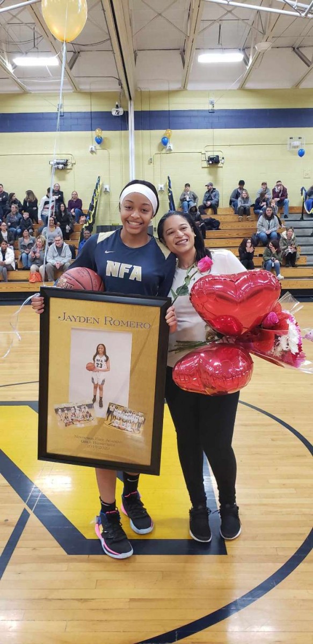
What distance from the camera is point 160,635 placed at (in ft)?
4.38

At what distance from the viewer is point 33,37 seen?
9.61 meters

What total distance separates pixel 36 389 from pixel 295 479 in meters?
2.24

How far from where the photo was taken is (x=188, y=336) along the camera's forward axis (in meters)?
1.58

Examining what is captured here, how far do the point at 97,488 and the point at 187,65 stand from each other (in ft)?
33.2

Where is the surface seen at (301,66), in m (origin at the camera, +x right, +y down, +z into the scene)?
(3.78, -6.63, 10.85)

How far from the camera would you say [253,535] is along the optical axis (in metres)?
1.81

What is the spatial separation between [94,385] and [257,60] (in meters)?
11.2

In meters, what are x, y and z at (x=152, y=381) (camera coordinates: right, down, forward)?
(-0.02, 0.21, 1.50)

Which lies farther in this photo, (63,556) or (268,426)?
(268,426)

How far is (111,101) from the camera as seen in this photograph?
437 inches

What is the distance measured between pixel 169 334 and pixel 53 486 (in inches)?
45.5

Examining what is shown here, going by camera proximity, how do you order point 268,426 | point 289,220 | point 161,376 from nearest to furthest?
point 161,376 < point 268,426 < point 289,220

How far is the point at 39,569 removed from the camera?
1631mm

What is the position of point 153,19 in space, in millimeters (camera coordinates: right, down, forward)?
(-68, -6386, 8805)

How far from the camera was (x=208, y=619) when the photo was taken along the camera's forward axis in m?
1.39

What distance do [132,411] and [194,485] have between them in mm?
519

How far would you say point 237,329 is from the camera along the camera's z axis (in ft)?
4.59

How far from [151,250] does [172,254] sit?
8 cm

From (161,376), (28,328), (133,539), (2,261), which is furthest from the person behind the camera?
(2,261)

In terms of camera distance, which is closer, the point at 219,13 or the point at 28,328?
the point at 28,328

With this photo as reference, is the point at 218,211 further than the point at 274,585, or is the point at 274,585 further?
the point at 218,211

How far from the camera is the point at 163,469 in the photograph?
2365 mm
